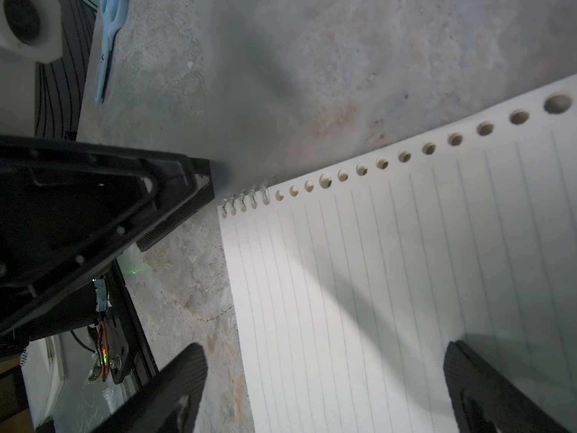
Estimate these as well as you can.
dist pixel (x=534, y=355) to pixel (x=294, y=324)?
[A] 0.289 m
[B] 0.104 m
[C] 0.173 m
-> [B] 0.104 m
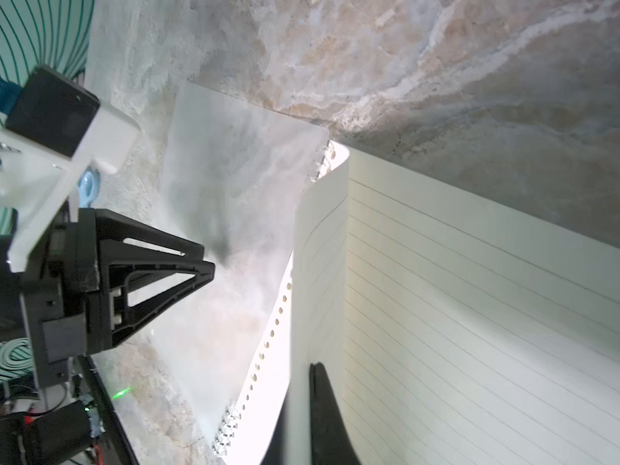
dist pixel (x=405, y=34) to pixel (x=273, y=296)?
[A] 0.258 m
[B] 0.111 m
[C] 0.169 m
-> [C] 0.169 m
